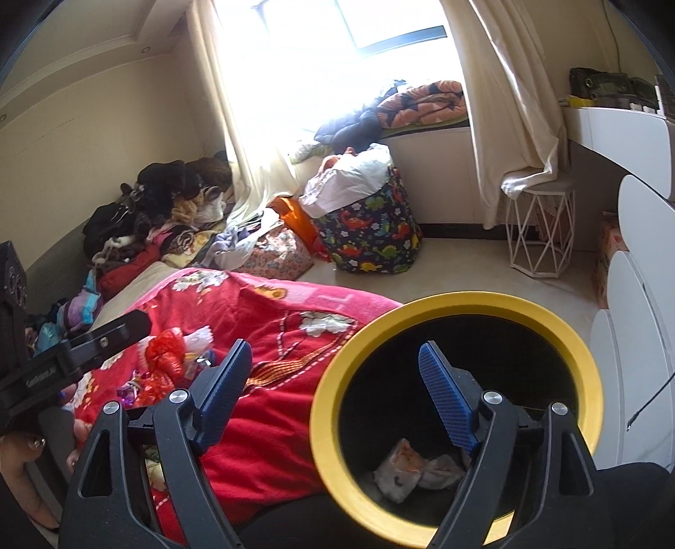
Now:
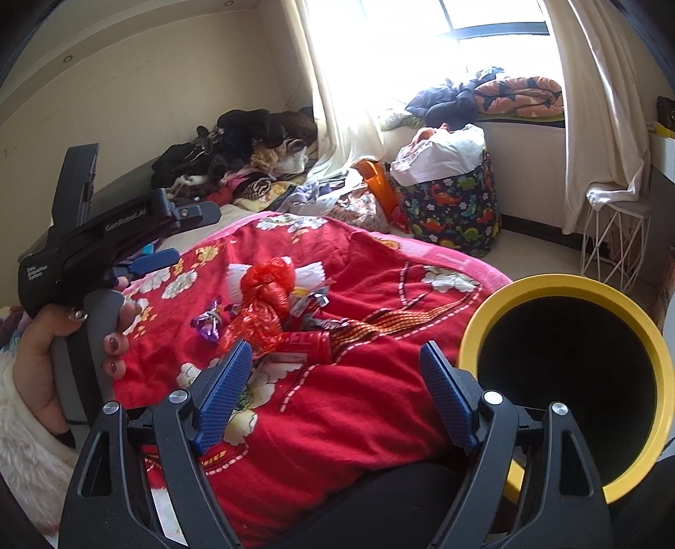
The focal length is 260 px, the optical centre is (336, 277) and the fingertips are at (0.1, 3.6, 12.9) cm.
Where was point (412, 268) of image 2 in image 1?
[291, 316]
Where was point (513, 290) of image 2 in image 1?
[382, 325]
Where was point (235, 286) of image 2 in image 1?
[146, 357]
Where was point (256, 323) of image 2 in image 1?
[156, 390]
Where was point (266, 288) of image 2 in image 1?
[161, 359]
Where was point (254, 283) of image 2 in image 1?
[152, 355]
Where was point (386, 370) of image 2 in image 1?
[262, 419]
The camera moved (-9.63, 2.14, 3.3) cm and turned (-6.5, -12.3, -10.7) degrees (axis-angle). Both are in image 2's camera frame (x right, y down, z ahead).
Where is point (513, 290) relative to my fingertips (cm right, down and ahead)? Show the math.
Same point in image 1: (382, 325)
Lens distortion: too large to triangulate
Estimated depth ≈ 24.0 cm
Right of the camera ≈ 19.8 cm
Down from the camera ≈ 1.5 cm
Offset = (right, down, depth) - fingertips = (19.8, 1.5, 24.0) - (0.1, 3.6, 12.9) = (19.7, -2.1, 11.1) cm
Would the fingertips close on that exact spot? no
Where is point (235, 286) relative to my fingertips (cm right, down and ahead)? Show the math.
Same point in image 1: (146, 357)
Lens distortion: too large to triangulate
Estimated depth ≈ 34.4 cm
Right of the camera ≈ -14.0 cm
Down from the camera ≈ 1.3 cm
Offset = (right, down, depth) - fingertips = (-14.0, 1.3, 34.4) - (0.1, 3.6, 12.9) = (-14.1, -2.3, 21.5) cm
Would the fingertips close on that exact spot? no
